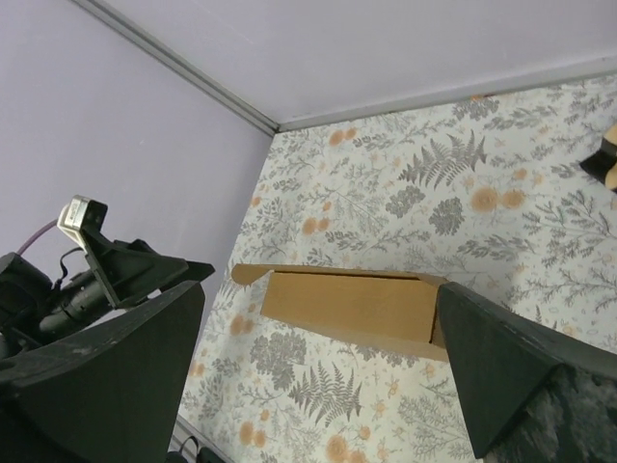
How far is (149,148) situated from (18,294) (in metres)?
0.523

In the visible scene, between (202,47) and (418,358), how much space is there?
727 millimetres

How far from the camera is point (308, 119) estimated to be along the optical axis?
0.991 metres

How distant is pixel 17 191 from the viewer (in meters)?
0.769

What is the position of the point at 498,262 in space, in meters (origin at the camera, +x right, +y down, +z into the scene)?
(0.254, 0.042, 0.546)

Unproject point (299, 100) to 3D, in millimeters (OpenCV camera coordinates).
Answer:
(-20, -293, 941)

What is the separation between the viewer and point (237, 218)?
41.86 inches

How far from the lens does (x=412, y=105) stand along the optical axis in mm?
769

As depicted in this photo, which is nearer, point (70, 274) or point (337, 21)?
point (337, 21)

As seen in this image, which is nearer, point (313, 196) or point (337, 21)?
point (337, 21)

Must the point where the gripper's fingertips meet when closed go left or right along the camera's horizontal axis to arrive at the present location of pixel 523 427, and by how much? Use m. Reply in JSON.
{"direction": "right", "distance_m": 0.041}

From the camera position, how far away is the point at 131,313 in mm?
109

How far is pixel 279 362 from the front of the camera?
76.4 cm

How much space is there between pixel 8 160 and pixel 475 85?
2.703 feet

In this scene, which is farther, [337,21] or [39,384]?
[337,21]

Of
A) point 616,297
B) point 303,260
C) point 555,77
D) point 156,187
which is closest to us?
point 616,297

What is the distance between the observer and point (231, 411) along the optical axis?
802 mm

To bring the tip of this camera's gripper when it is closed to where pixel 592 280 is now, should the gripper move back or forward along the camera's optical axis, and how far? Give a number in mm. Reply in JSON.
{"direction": "forward", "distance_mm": 313}

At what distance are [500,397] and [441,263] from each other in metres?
0.533

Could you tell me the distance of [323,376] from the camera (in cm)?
68.2

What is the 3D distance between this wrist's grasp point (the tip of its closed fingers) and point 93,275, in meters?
0.416

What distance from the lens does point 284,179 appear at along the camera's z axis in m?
0.971

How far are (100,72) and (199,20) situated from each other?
0.234 m

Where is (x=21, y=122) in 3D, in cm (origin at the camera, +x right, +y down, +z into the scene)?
(-51.8, -19.8, 76.6)

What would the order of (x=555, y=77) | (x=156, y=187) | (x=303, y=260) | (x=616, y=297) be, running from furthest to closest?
1. (x=156, y=187)
2. (x=303, y=260)
3. (x=555, y=77)
4. (x=616, y=297)

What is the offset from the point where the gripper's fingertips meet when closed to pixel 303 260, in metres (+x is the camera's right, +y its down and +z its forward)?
(-0.014, 0.038, 0.672)

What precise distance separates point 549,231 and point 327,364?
0.389 meters
